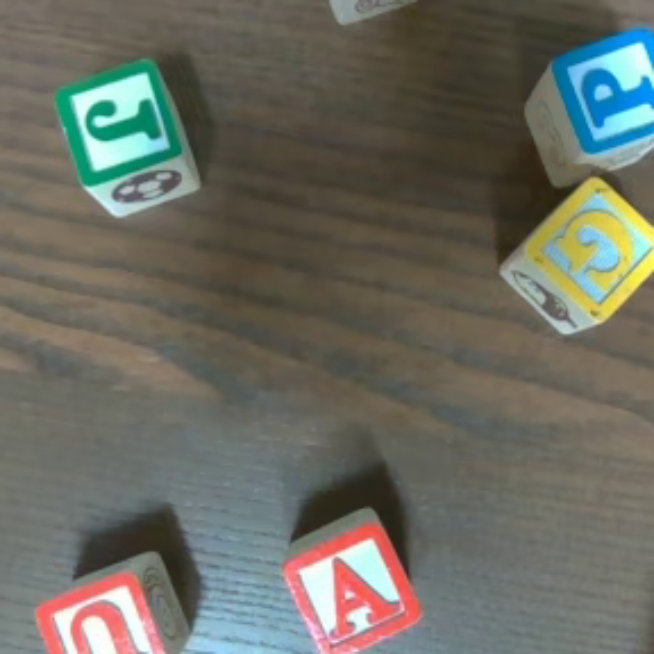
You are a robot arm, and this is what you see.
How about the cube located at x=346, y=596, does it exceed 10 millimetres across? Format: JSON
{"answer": true}
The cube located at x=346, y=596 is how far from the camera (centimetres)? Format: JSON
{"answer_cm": 19.8}
